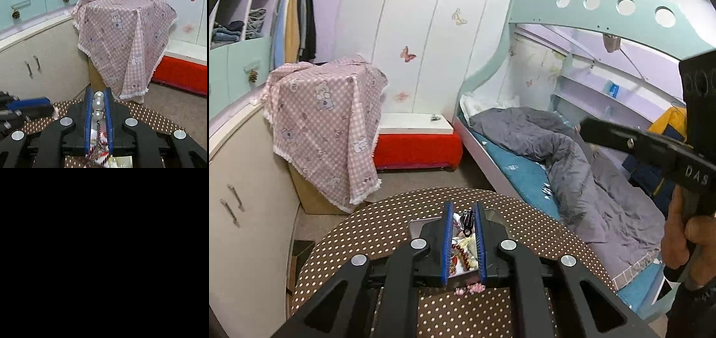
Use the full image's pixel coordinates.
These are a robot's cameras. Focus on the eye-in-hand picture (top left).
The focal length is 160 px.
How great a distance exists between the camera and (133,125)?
80 mm

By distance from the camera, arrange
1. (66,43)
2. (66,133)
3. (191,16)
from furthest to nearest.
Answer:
(191,16), (66,43), (66,133)

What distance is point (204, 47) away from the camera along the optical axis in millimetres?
1295

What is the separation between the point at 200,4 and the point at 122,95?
43.40 inches

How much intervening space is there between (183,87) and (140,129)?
4.809 ft

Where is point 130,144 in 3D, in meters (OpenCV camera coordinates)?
(0.013, 0.030, 0.072)

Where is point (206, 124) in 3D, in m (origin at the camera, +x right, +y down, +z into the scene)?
(0.859, 0.387, 1.099)

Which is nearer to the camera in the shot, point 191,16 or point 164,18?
point 164,18

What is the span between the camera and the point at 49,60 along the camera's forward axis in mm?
967

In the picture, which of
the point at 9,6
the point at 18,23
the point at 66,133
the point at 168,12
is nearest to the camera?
the point at 66,133

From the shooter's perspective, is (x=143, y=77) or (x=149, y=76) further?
(x=149, y=76)

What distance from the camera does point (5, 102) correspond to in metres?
0.185

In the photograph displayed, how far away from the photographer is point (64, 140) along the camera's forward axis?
73mm

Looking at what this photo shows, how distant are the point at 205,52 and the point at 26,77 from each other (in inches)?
58.07

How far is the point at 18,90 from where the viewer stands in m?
0.841

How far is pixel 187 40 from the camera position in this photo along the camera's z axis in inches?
55.09

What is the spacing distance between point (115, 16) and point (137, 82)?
0.440m

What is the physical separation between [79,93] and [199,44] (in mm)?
1272

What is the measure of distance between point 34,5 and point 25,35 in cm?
22.2

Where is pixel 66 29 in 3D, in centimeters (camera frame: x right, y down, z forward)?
(-25.0, -36.7, 99.4)

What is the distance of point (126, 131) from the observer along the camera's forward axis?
3.11 inches

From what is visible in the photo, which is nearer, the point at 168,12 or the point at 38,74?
the point at 38,74

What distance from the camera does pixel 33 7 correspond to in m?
0.812
